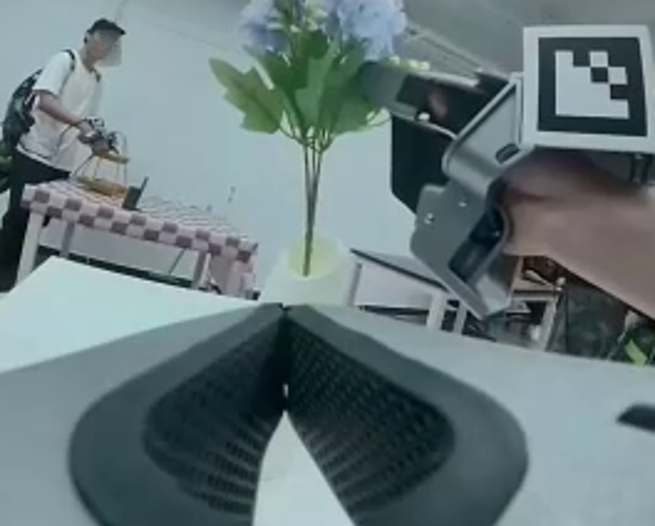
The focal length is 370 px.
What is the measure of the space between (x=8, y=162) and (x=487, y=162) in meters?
2.385

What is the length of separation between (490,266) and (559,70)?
0.109 metres

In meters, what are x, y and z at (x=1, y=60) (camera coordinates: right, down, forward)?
(-2.633, -1.413, 2.036)

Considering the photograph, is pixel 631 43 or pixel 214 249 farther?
pixel 214 249

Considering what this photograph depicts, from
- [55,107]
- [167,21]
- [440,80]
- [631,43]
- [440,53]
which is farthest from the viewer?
[440,53]

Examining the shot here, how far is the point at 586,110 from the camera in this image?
141 millimetres

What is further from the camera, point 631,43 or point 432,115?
point 432,115

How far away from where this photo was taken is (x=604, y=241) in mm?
158

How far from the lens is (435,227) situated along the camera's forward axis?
0.677ft

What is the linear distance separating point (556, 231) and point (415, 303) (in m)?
4.014

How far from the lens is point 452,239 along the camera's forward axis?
7.92 inches

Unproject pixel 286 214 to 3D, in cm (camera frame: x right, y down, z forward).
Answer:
(-37.3, -43.2, 344.3)

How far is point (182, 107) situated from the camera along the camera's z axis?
9.189 ft

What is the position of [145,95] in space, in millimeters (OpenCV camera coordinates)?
(-1516, -1309, 2643)

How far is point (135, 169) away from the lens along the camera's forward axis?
9.184 ft

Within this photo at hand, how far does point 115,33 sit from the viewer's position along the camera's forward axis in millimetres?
1621

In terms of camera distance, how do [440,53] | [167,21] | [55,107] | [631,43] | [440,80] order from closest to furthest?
1. [631,43]
2. [440,80]
3. [55,107]
4. [167,21]
5. [440,53]

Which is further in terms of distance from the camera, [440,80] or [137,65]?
[137,65]

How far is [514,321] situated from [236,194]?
337.8 cm

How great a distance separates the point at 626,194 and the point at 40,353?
1.770ft

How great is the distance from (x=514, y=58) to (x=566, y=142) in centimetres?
510.1

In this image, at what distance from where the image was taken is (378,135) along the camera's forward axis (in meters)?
3.592

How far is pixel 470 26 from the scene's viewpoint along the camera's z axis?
3.626 meters
